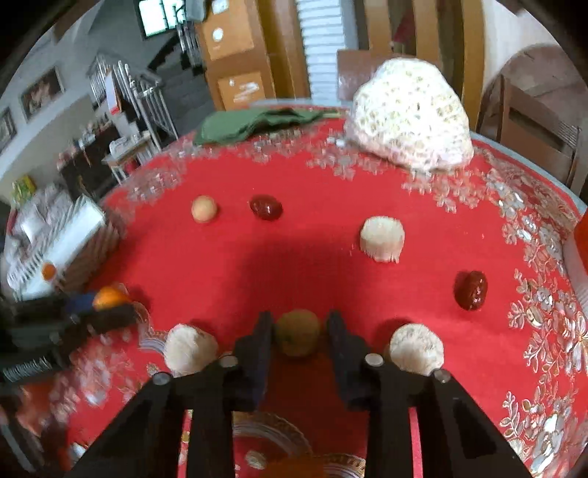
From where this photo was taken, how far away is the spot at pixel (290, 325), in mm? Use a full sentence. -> The spot at pixel (290, 325) lies at roughly 111 mm from the camera.
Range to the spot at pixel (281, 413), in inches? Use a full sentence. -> Looking through the camera, the spot at pixel (281, 413) is about 4.0 in away.
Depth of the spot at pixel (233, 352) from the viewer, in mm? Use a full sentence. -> Along the camera's viewing axis, the spot at pixel (233, 352) is 86 mm out.
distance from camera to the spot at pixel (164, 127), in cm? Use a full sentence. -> In this image, the depth of the spot at pixel (164, 127) is roughly 158.7 cm.
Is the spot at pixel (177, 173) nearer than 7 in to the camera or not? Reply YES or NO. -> NO
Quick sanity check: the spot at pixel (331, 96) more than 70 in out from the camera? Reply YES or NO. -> NO
